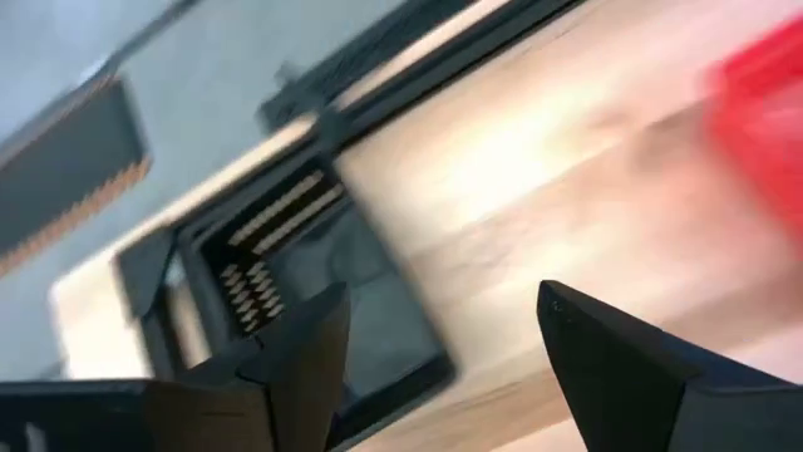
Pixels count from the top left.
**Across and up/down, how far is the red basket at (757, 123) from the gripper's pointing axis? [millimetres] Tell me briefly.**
Move 151 mm to the right and 38 mm up.

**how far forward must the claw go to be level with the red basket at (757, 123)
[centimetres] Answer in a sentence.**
The red basket at (757, 123) lies ahead of the gripper tips, along the gripper axis, by 9.4 cm.

